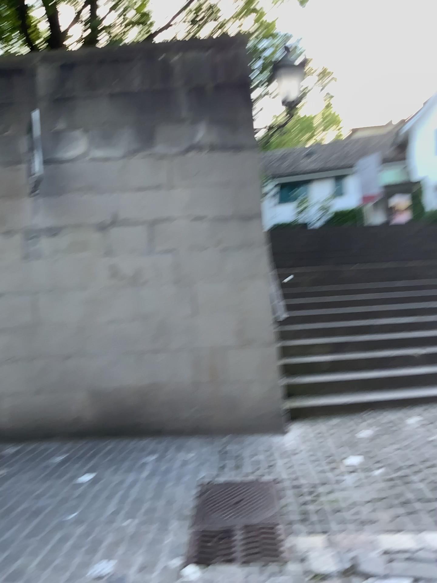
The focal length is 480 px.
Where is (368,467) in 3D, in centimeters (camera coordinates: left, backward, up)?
(-105, -335, -126)

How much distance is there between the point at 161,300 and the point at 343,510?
2.22 meters

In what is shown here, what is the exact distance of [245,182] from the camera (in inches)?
167

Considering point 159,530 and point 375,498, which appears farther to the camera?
point 375,498

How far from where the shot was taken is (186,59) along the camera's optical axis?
428 cm

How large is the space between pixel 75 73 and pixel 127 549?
384cm

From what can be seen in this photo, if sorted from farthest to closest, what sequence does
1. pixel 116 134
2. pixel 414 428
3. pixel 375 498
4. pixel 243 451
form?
pixel 116 134
pixel 414 428
pixel 243 451
pixel 375 498

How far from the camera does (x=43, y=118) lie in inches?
171

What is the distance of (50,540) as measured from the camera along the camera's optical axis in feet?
8.55

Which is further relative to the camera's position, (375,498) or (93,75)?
(93,75)

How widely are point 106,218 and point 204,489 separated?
2.40 metres

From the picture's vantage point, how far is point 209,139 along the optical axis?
4254mm

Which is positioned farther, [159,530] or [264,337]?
[264,337]

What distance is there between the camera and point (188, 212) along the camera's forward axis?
167 inches

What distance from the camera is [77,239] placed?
428 centimetres

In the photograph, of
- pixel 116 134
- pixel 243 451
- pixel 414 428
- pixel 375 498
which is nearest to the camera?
pixel 375 498

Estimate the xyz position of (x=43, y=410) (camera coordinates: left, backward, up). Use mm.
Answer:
(1527, -4234, -1093)

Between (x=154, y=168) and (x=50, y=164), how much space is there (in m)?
0.94

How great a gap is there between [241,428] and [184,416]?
1.64 ft

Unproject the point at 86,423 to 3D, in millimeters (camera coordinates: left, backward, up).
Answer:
(1142, -4211, -1206)

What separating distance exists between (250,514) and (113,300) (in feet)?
7.15

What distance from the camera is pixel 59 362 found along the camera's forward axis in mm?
4238

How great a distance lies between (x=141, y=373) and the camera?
4.21 meters
